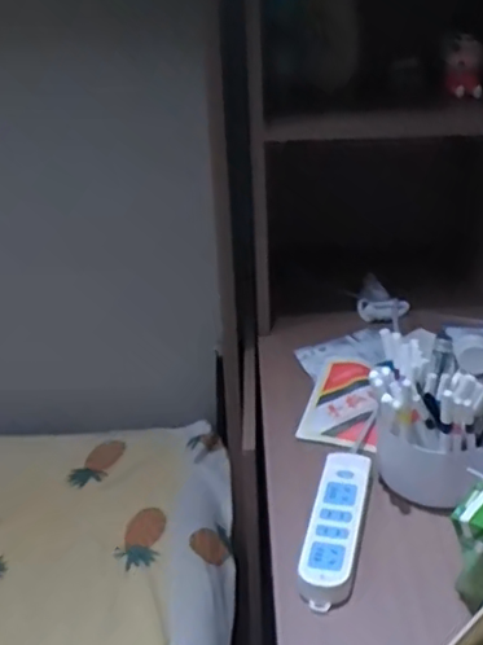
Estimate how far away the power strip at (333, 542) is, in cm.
80.1
